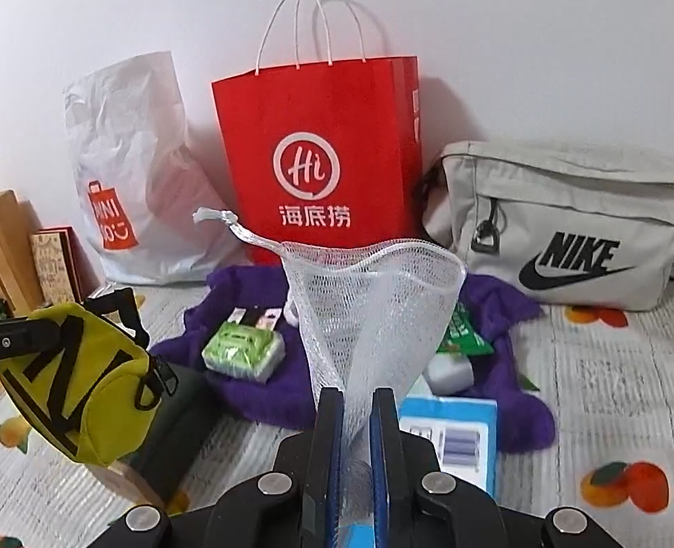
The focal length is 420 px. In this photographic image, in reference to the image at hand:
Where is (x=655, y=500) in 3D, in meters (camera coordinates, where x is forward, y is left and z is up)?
(0.231, -0.254, -0.180)

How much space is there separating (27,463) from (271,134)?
0.470 m

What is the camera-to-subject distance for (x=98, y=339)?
0.685ft

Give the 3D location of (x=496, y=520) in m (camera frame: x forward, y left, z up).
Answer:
(0.058, -0.026, -0.041)

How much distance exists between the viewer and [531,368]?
38.5cm

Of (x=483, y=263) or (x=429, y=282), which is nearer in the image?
(x=429, y=282)

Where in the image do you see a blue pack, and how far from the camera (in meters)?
[451, 429], 0.273 meters

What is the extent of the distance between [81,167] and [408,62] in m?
0.445

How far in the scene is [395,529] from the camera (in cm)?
6.3

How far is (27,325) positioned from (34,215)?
92.3 centimetres

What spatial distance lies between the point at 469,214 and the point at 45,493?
552 millimetres

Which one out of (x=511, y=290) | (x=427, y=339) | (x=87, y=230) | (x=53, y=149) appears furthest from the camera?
(x=53, y=149)

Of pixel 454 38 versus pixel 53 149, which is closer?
pixel 454 38

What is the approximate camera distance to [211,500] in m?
0.303

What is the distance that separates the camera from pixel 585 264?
41.5 centimetres

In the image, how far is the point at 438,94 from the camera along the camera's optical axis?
51.8 cm

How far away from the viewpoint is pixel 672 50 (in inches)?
14.70

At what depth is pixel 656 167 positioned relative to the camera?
38.7cm

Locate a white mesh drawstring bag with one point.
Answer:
(370, 299)
